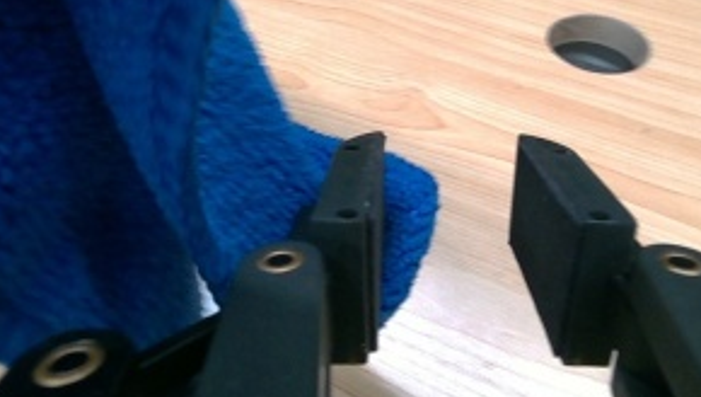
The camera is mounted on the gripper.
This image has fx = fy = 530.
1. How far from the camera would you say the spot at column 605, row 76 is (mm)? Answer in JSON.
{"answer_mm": 228}
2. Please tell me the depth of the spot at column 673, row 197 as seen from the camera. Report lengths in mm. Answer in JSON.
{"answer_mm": 183}
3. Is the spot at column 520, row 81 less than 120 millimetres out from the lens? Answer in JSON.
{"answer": false}
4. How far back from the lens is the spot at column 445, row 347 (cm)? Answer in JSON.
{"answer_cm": 16.0}
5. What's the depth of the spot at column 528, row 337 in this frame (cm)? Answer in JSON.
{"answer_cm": 15.9}
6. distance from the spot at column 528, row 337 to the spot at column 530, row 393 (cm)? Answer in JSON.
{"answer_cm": 1.7}
